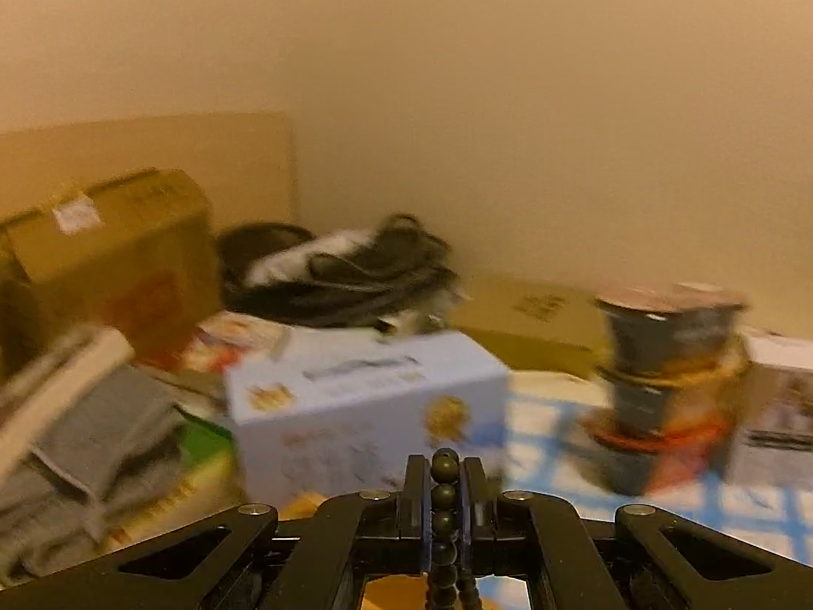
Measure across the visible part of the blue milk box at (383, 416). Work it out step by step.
True span ≈ 26.4 cm
Endpoints: (235, 439), (506, 398)
Span in the image = √((506 − 235)² + (439 − 398)²) = 274 px
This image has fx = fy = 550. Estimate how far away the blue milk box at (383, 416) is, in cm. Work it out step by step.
Distance = focal length × true span / span in the image = 550 × 26.4 / 274 = 53.0 cm
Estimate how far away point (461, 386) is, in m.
0.530
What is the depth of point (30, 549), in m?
0.360
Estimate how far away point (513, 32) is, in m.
1.150
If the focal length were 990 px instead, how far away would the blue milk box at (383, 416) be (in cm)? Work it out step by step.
Distance = focal length × true span / span in the image = 990 × 26.4 / 274 = 95.4 cm
